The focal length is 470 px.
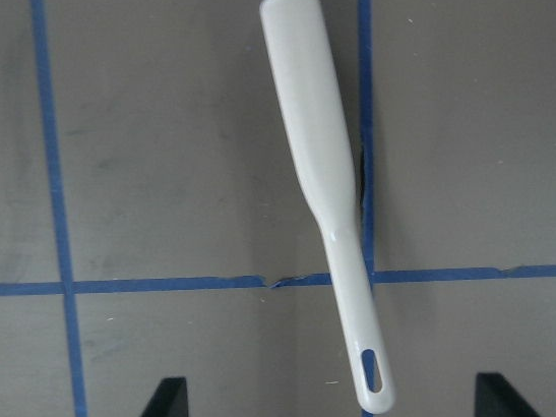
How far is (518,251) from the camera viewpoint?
14.71 inches

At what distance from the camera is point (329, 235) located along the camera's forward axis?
0.32 m

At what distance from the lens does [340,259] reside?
1.018 feet

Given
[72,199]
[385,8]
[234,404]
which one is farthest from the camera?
[234,404]

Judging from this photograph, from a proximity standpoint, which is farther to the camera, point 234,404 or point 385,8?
point 234,404

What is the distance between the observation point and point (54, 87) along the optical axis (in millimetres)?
354

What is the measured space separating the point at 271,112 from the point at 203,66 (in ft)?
0.20

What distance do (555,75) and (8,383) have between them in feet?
1.63

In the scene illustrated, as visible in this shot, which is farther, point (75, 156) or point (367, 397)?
point (75, 156)

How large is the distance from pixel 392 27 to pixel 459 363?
276 mm

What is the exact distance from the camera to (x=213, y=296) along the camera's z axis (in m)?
0.38

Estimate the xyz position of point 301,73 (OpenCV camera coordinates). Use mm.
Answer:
(15, -86, 300)

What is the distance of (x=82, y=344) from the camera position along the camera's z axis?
1.261 feet

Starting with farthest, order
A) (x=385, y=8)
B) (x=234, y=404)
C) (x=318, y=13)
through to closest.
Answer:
(x=234, y=404)
(x=385, y=8)
(x=318, y=13)

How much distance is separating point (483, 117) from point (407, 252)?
12.0 centimetres

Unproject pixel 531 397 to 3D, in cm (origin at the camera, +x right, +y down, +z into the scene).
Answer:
(21.8, 16.2, 39.3)

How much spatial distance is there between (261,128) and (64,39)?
0.16m

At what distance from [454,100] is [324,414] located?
27.7cm

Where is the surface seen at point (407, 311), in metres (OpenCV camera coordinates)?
(0.106, 0.085, 0.381)

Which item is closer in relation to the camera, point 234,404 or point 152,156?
point 152,156

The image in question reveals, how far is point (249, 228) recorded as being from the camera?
371mm

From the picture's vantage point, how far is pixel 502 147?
1.181 feet

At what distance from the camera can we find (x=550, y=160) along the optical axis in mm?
361
